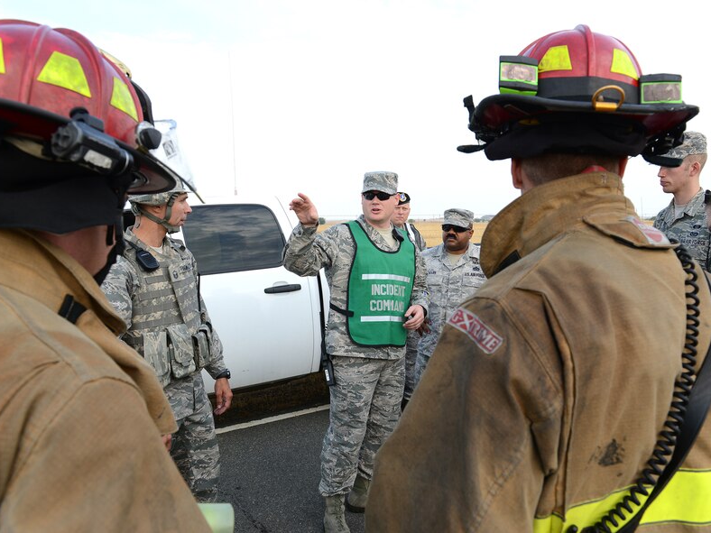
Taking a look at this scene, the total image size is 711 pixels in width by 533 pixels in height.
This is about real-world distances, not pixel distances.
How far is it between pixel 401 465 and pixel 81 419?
0.69 m

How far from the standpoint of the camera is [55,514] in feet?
2.28

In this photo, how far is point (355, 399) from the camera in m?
3.32

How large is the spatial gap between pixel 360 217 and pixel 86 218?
9.38ft

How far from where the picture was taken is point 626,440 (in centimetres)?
103

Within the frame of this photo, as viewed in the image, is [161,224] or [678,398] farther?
[161,224]

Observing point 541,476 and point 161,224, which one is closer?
point 541,476

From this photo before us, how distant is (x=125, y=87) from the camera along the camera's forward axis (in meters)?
1.27

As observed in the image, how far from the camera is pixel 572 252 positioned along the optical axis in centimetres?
112

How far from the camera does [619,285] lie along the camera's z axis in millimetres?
1047

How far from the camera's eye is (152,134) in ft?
4.08

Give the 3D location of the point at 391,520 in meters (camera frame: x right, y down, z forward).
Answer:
(0.08, 0.57, 1.15)

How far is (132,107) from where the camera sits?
127cm

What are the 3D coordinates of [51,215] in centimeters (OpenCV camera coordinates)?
(-56, -9, 96)

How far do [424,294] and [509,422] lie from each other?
2804 millimetres

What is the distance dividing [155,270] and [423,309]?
1.79m

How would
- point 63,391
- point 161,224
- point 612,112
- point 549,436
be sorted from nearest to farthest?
point 63,391
point 549,436
point 612,112
point 161,224

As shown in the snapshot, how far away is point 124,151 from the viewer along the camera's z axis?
3.52 feet

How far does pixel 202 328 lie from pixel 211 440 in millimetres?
655

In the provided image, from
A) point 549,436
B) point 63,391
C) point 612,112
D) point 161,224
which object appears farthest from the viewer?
point 161,224

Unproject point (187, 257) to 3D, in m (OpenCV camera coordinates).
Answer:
(-1.03, -0.06, 3.16)

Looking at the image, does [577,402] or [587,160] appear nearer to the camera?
[577,402]

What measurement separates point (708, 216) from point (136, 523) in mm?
2872
